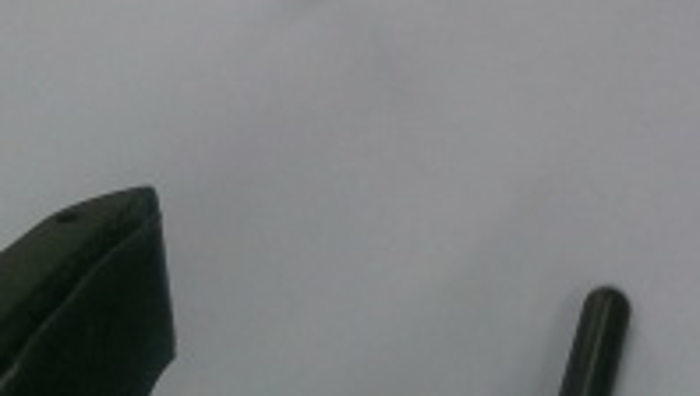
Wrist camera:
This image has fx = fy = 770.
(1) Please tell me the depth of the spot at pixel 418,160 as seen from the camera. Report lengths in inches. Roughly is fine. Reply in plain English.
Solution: 9 inches, roughly.
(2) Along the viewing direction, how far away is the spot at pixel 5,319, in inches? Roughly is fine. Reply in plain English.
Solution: Roughly 3 inches.
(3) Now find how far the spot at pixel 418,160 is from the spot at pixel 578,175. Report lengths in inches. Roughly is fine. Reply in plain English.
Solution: Around 2 inches, point to point.
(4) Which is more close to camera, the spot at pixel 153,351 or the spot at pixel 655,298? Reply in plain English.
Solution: Looks like the spot at pixel 153,351.
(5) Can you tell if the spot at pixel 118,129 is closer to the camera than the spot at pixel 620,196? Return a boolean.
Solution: False
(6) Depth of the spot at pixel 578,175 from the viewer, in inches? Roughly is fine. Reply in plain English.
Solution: It's about 8 inches away.
